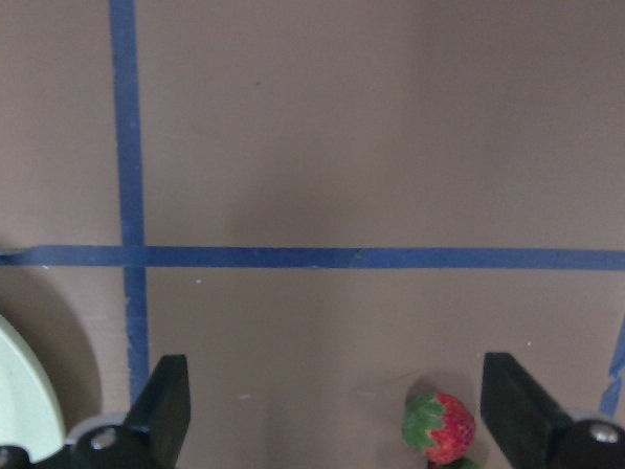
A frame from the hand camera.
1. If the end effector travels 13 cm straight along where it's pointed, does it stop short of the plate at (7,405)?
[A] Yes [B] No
[B]
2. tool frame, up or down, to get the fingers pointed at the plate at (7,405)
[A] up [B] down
[B]
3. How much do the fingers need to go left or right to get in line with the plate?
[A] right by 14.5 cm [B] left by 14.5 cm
[B]
